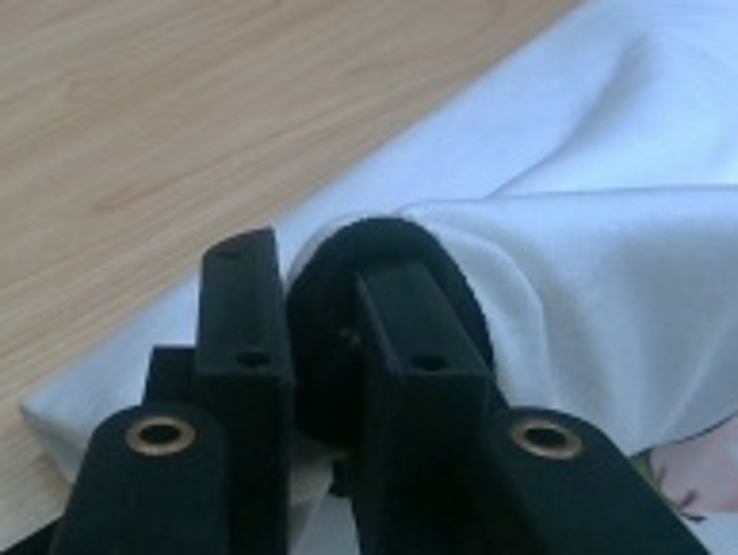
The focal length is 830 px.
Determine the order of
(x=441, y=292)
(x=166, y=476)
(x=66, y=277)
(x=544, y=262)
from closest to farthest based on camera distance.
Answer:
(x=166, y=476), (x=441, y=292), (x=544, y=262), (x=66, y=277)

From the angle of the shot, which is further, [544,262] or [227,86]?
[227,86]

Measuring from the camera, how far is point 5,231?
0.226m

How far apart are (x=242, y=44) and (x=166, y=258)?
12.4 cm

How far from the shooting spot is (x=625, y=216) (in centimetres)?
13.3

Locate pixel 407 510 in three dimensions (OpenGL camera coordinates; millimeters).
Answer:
(3, -22, -81)

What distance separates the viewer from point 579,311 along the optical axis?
12.3 cm

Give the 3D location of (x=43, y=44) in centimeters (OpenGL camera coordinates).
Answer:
(-12.5, 9.0, -30.1)

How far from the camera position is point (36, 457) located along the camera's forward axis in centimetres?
17.8

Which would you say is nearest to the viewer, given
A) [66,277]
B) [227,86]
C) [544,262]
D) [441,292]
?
[441,292]

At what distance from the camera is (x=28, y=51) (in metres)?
0.297

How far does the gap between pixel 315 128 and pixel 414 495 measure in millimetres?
216

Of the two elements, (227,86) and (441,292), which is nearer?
(441,292)

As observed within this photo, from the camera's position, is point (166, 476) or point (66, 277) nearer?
point (166, 476)

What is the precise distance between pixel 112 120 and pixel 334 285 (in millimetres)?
201

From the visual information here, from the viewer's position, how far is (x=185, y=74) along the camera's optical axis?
298mm

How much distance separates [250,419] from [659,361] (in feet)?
0.277

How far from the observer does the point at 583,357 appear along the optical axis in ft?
0.414

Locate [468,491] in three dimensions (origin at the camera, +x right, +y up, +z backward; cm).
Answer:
(0.8, -1.9, -7.7)

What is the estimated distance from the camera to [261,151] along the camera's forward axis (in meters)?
0.269

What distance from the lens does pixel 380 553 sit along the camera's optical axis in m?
0.083

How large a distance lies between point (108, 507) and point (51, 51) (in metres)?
0.279

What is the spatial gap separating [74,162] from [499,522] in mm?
218
